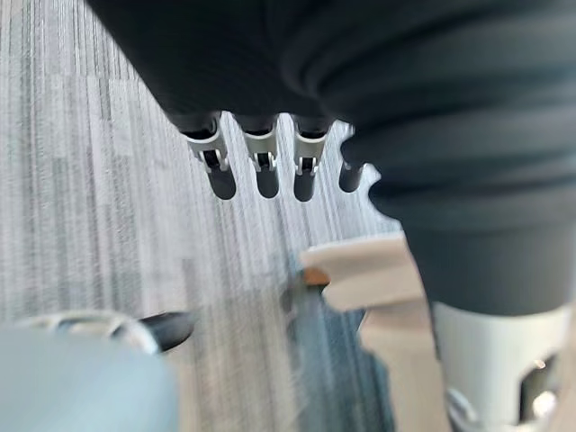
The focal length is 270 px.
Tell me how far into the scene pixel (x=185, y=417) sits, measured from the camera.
about 47.7 cm

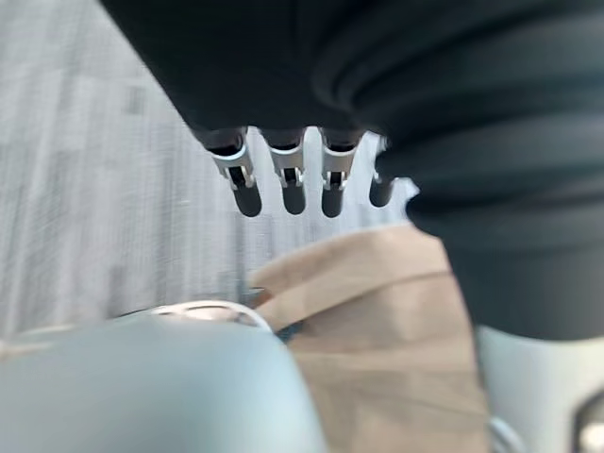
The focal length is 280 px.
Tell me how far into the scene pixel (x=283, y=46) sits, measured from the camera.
about 6.3 cm

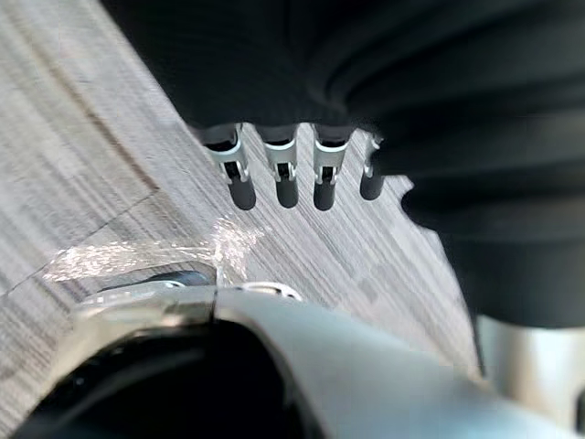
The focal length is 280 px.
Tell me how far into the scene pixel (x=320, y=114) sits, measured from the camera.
about 8.2 cm

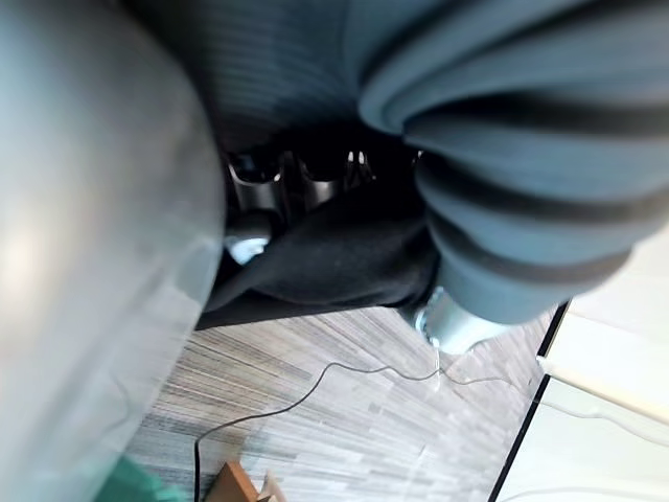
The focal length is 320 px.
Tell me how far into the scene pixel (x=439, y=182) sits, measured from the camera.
about 10.0 cm

